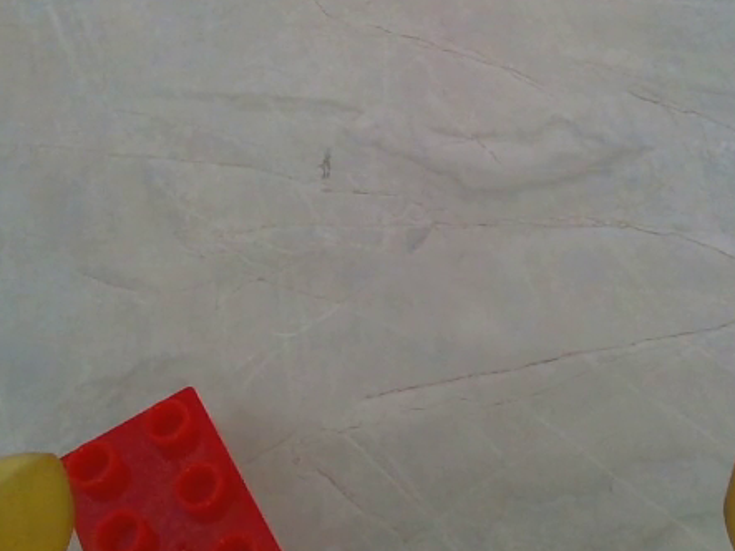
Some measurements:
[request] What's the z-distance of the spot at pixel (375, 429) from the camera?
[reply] I'd say 15.9 cm.
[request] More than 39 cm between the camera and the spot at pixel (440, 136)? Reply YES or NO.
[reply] NO
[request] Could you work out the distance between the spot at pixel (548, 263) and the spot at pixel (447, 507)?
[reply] My estimate is 7.5 cm.
